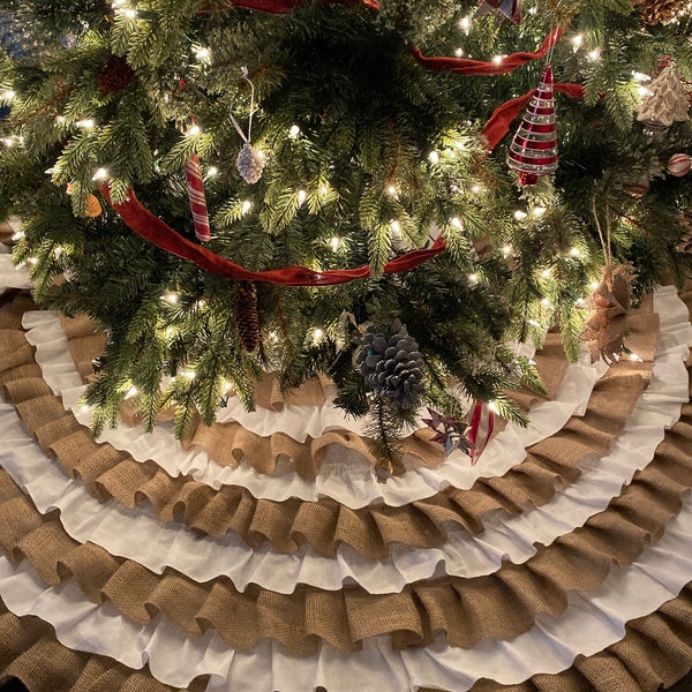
Operator: What would a ruler say the large pinecone ornament at (391, 365) is, lengthwise?
A. 11.0 centimetres
B. 6.4 centimetres
Robot: A
Operator: is the candy cane ornament at (197, 198) over 0.8 centimetres wide
A. No
B. Yes
Robot: B
Operator: Which is largest, the hanging ornament at (536, 136) or the candy cane ornament at (197, 198)?
A. the candy cane ornament
B. the hanging ornament
Robot: B
